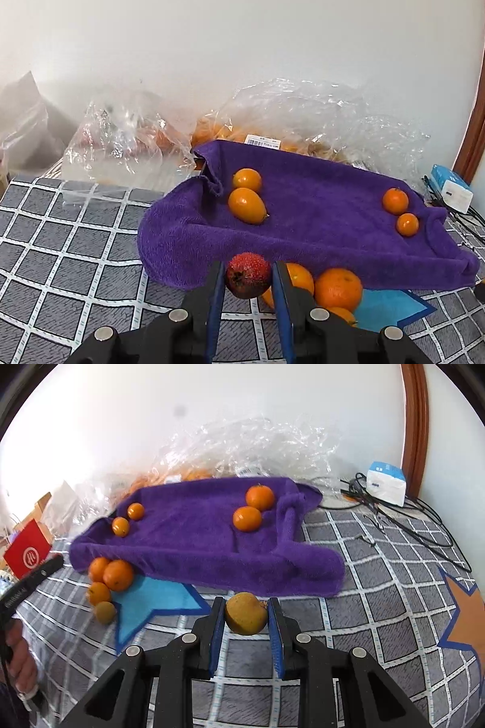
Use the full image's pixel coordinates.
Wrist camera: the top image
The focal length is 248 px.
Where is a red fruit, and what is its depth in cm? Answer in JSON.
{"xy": [247, 276], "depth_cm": 11.1}
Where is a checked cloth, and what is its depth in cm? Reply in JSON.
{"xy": [50, 271], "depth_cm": 15.0}
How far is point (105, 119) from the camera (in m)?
0.282
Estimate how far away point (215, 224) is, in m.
0.230
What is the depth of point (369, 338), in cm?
6.6
